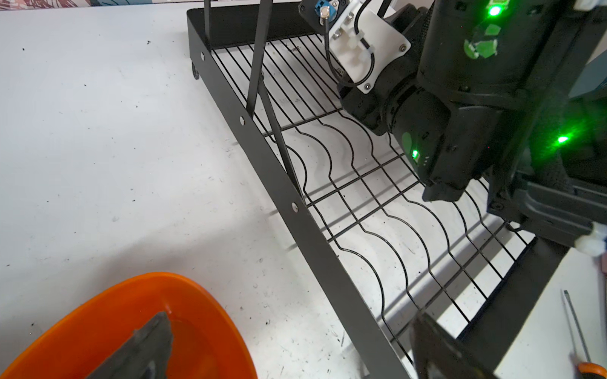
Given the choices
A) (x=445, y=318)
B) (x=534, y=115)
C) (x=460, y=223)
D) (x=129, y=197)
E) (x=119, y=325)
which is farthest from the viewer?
(x=460, y=223)

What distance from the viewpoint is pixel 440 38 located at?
5.44 inches

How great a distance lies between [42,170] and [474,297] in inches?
17.31

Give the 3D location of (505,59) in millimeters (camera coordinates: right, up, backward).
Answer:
(100, 61, -130)

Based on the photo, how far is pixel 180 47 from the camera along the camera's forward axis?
0.34m

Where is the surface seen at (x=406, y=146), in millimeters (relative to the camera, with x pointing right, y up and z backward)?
(77, 31, -196)

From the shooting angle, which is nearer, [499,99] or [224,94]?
[499,99]

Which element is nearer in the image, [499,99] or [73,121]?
[499,99]

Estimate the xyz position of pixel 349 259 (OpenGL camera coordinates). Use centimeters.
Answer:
(4.5, -6.5, -26.1)

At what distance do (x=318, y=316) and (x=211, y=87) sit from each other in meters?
0.26

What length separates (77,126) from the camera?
0.25m

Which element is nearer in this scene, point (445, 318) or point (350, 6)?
point (350, 6)

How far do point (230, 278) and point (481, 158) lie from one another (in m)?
0.21

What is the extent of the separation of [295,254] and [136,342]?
179 mm

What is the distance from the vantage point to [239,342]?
14.0 cm

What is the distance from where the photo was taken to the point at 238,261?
9.16 inches

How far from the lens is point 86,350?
0.15 meters

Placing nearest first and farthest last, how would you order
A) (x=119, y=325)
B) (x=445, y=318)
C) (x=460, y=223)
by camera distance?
(x=119, y=325), (x=445, y=318), (x=460, y=223)

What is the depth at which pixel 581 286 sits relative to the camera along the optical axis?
0.34 m

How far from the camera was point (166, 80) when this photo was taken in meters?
0.31

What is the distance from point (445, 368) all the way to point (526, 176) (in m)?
0.13

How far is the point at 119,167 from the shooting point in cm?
24.0

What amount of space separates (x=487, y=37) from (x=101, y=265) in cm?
29.4
